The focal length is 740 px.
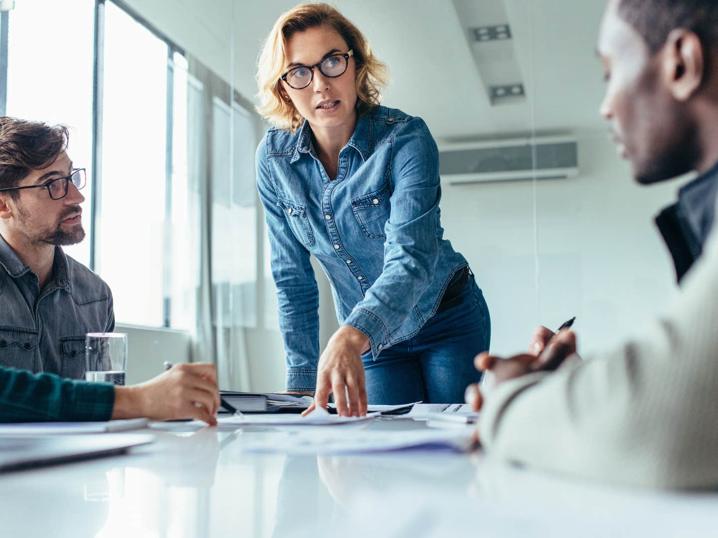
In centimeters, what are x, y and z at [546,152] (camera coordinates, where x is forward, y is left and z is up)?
(408, -102, 63)

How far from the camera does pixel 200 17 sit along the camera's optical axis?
443 cm

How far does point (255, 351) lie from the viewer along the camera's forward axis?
5123 millimetres

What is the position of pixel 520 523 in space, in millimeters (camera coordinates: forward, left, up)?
(366, -79, -125)

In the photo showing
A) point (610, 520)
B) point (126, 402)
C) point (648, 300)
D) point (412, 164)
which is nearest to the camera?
point (610, 520)

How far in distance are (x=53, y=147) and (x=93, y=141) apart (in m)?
1.93

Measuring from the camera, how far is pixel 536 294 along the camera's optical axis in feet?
13.2

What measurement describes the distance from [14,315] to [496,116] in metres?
3.06

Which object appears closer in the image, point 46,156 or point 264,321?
point 46,156

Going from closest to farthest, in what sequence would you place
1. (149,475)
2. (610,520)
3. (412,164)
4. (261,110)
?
(610,520)
(149,475)
(412,164)
(261,110)

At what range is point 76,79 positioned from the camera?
12.6ft

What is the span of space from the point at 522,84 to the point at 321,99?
8.73 ft

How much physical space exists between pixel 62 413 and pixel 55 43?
10.6 ft

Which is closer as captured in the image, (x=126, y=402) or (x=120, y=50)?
(x=126, y=402)

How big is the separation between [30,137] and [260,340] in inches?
128

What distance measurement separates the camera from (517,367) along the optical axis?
67 centimetres

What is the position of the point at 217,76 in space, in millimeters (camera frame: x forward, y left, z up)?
(4859, 930, 1260)

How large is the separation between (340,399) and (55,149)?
1.44 m

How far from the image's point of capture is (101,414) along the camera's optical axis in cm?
102

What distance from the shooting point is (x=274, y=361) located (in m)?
5.27

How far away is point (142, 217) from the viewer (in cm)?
439

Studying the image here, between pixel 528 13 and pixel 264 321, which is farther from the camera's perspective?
pixel 264 321

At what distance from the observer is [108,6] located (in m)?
4.10
